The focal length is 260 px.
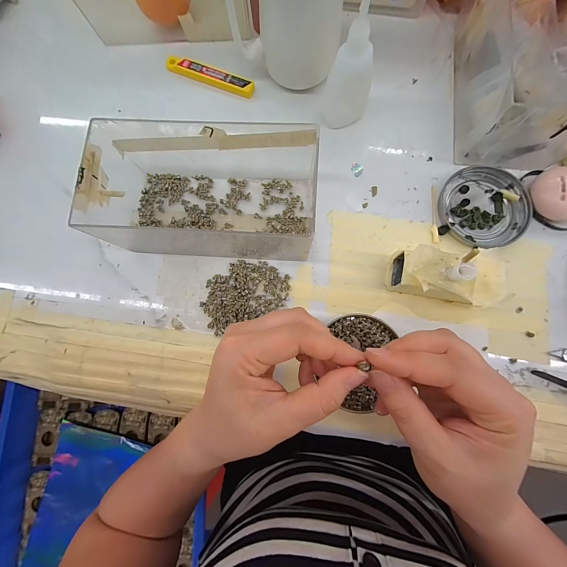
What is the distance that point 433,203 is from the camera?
0.814 ft

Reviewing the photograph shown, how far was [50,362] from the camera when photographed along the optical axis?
23.1cm

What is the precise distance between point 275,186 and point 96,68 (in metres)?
0.260

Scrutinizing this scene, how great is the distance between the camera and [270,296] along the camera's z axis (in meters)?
0.237

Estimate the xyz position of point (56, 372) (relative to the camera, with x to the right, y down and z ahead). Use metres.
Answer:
(-0.207, 0.081, 0.232)

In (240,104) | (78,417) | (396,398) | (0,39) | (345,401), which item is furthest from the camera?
(78,417)

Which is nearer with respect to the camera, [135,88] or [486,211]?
[486,211]

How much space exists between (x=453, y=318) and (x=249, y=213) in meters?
0.213

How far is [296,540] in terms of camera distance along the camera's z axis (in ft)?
0.607

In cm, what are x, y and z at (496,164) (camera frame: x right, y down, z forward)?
(20.9, -11.8, 25.1)

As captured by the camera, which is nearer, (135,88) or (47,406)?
(135,88)

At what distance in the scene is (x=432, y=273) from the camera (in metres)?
0.203

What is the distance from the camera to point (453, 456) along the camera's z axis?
0.455 feet

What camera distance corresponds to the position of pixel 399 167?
0.256m

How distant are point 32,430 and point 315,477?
558mm

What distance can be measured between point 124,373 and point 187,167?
0.209m

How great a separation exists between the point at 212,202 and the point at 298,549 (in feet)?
0.949

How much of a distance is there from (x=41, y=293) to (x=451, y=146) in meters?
0.433

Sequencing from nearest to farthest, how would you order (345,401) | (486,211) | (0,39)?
(345,401) < (486,211) < (0,39)

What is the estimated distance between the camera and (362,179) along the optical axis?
25.6 centimetres

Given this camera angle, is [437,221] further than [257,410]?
Yes

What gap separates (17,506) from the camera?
0.455m

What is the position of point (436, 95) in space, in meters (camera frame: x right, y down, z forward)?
(0.161, -0.198, 0.268)
